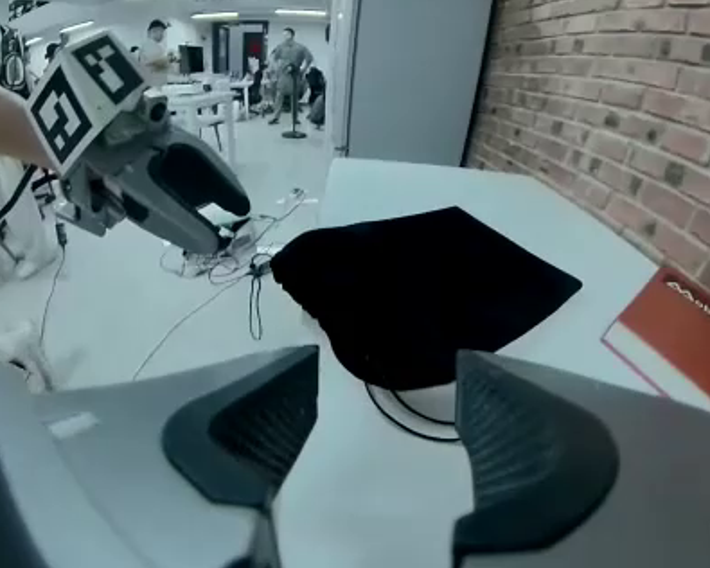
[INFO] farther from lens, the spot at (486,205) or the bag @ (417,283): the spot at (486,205)
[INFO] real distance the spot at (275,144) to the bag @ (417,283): 363.8 centimetres
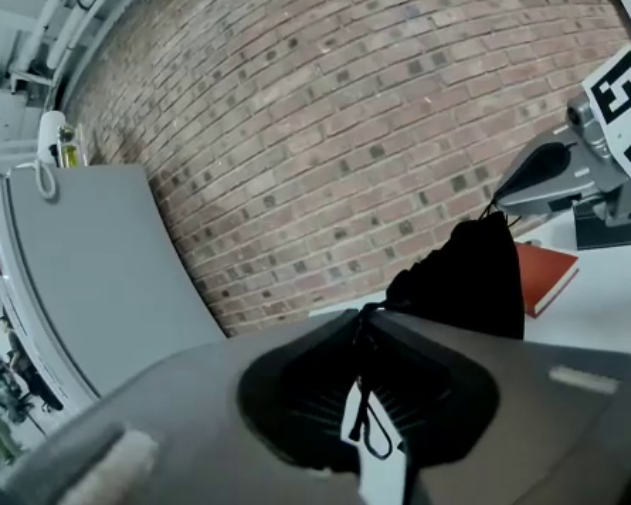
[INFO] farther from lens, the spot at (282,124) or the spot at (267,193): the spot at (267,193)
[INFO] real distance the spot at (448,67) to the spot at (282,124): 50.4 centimetres
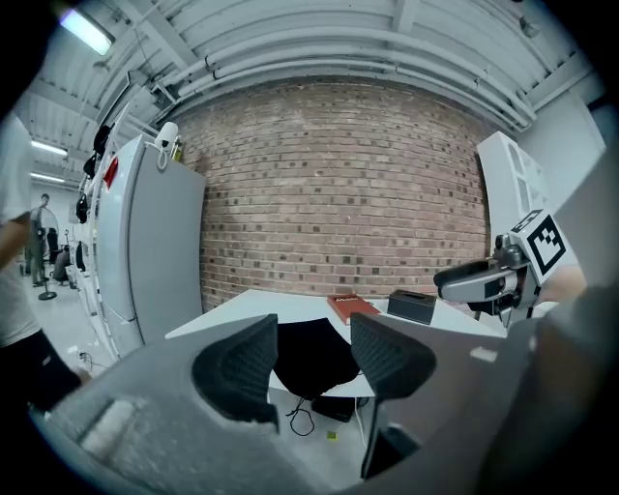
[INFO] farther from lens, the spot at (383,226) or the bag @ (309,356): the spot at (383,226)
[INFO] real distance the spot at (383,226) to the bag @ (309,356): 74.8 centimetres
